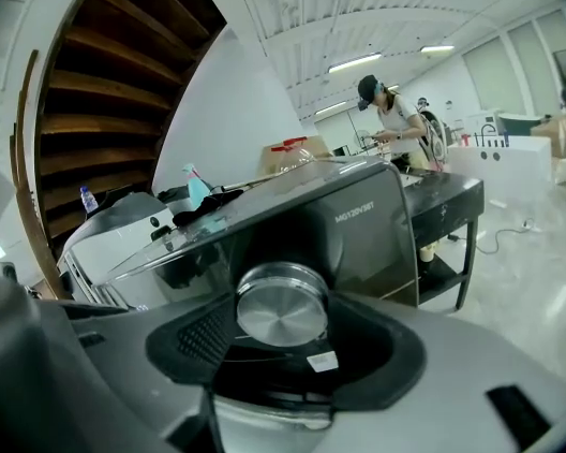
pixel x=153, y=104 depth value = 1.0 m
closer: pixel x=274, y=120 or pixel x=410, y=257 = pixel x=410, y=257
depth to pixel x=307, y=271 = 0.1 m
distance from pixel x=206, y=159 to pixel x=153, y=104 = 0.7 m
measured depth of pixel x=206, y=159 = 1.4 m
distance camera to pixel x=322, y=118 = 5.2 m
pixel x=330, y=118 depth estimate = 5.2 m
